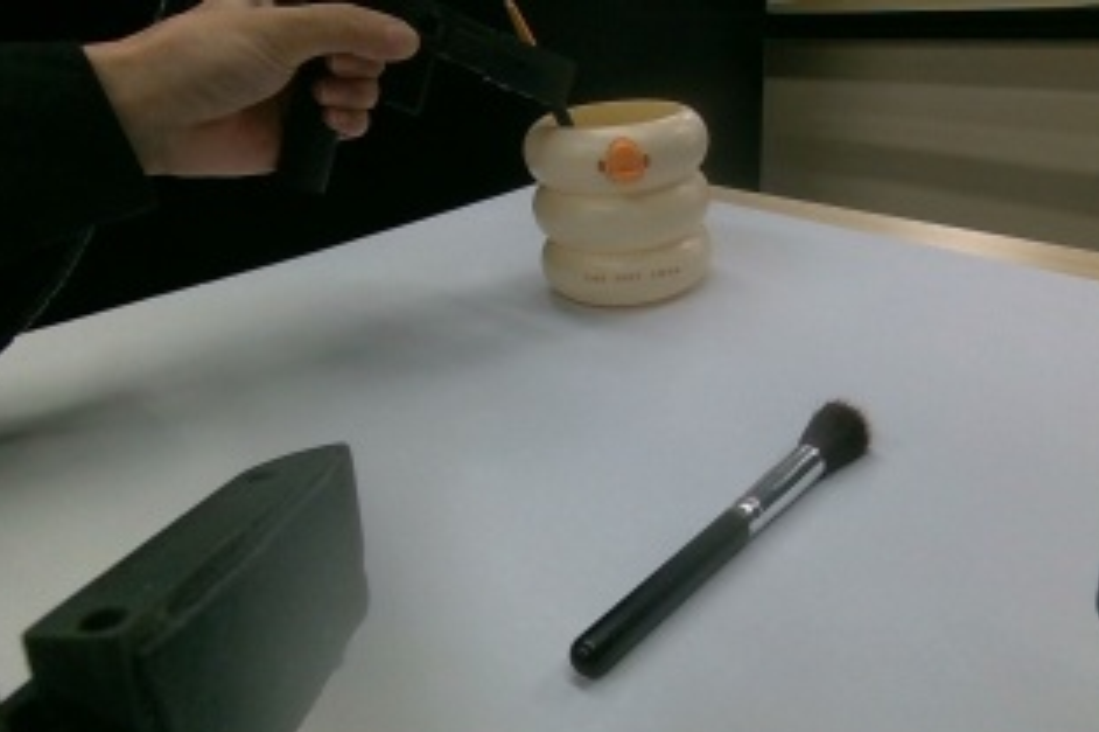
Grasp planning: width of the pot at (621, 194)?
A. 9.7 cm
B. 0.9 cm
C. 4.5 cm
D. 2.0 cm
A. 9.7 cm

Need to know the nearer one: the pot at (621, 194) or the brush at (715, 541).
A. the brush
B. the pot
A. the brush

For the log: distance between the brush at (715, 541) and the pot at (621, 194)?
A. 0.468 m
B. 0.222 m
B. 0.222 m

